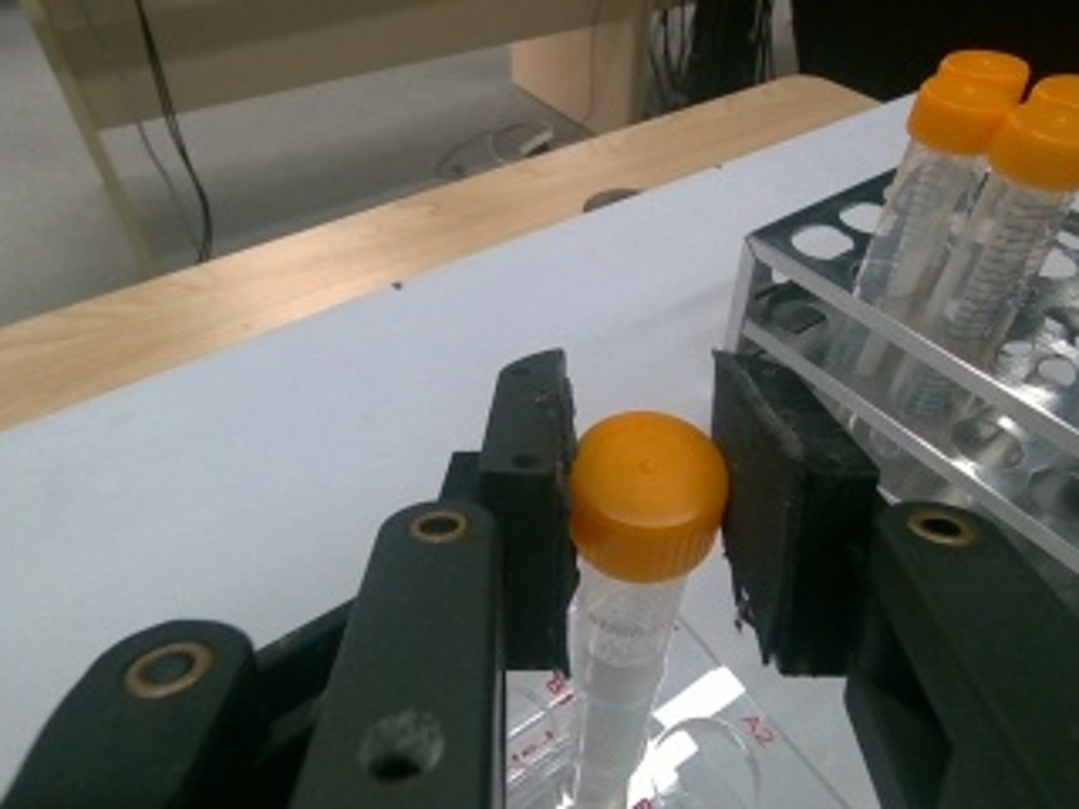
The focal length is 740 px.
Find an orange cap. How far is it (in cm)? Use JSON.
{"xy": [649, 480], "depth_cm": 8.7}
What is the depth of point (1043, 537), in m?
0.189
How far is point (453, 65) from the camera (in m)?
2.396
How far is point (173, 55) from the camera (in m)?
1.229
